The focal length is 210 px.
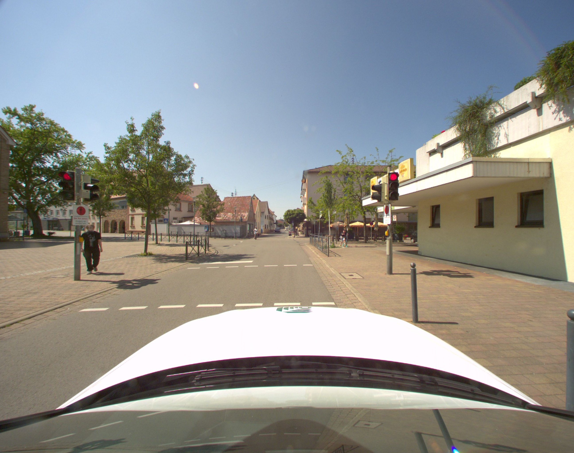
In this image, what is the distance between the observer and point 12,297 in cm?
478

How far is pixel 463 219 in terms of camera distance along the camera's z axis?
8.19m

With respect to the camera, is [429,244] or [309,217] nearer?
[429,244]

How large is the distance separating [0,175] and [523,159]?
3772 cm

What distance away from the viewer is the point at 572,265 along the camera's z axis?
514cm

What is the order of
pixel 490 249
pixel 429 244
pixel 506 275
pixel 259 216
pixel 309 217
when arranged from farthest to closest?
pixel 259 216, pixel 309 217, pixel 429 244, pixel 490 249, pixel 506 275

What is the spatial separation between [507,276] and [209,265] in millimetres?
9684

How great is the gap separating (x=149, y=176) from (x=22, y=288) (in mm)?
7203

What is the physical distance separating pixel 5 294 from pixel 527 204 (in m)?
13.7

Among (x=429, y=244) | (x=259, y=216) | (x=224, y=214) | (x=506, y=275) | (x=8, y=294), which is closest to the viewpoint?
(x=8, y=294)

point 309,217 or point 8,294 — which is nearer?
point 8,294

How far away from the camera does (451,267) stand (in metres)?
7.14

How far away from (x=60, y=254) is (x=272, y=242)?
51.1 feet

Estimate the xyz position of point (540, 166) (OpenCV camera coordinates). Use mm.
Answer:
(6518, -1505, 5611)

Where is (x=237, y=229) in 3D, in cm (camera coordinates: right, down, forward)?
(-839, 59, 3369)

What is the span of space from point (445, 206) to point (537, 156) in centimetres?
340

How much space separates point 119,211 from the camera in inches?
1757

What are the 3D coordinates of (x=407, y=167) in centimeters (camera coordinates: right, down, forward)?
(451, -220, 834)

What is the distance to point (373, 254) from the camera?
10.7 meters

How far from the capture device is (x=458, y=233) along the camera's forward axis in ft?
27.6

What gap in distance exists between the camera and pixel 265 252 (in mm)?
13718

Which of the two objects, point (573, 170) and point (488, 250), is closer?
point (573, 170)

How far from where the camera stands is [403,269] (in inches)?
273
